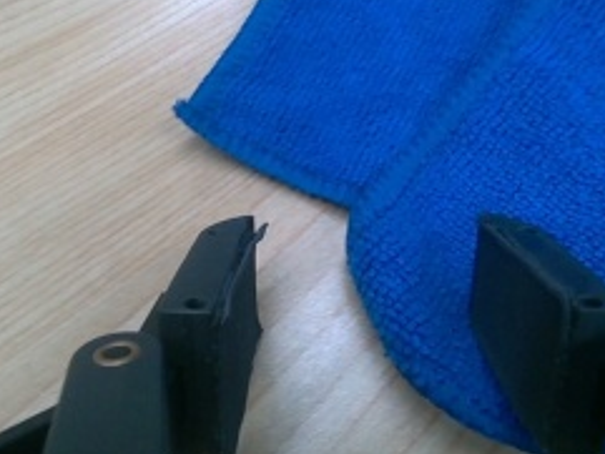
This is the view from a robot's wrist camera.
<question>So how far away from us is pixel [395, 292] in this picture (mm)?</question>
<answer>about 96 millimetres</answer>
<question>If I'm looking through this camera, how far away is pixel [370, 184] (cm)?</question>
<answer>about 10.8 centimetres</answer>
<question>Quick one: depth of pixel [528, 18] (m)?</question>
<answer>about 0.131 metres</answer>
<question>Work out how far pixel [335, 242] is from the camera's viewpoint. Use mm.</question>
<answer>about 115 millimetres</answer>
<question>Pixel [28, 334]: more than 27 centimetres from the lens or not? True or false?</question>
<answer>false</answer>
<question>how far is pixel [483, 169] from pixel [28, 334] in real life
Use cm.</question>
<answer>about 9.8 centimetres</answer>
